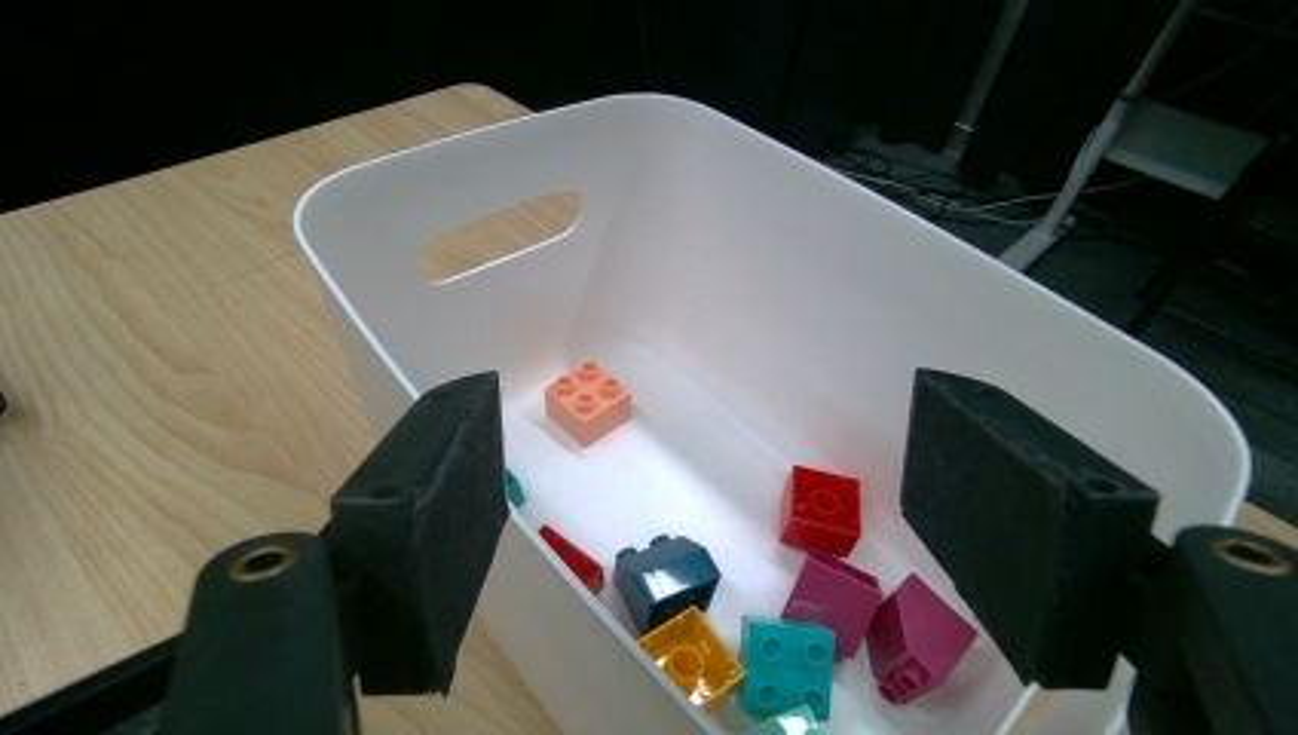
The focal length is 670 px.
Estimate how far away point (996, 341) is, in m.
0.232
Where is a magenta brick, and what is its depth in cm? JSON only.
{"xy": [837, 595], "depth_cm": 25.6}
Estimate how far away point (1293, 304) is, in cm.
162.4
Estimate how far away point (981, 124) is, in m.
1.829
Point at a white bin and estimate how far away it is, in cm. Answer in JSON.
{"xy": [763, 295], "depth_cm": 30.7}
